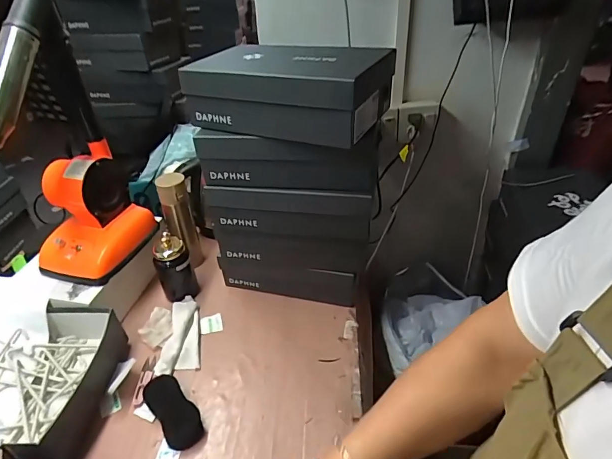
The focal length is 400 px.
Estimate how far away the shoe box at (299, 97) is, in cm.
66.2
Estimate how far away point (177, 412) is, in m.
0.667
